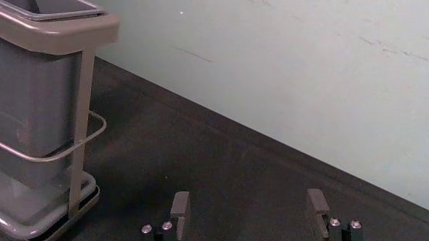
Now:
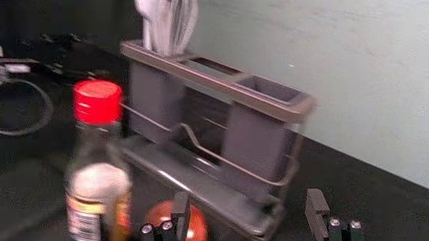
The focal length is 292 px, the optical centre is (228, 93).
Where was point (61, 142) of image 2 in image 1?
out of view
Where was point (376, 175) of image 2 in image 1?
[248, 139]
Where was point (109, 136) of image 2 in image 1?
out of view
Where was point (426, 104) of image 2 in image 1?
[316, 63]
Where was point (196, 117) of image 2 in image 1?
hidden
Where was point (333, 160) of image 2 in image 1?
[201, 121]
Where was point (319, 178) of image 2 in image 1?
[175, 144]
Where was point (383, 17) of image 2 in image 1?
out of view
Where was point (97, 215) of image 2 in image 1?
out of view
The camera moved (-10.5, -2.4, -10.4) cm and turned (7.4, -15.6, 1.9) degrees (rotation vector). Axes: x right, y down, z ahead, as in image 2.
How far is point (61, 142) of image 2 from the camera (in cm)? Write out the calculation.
In image 1: out of view, so can't triangulate
Depth ≈ 41.5 cm
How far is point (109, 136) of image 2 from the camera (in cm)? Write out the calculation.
In image 1: out of view, so can't triangulate
Depth ≈ 21.2 cm
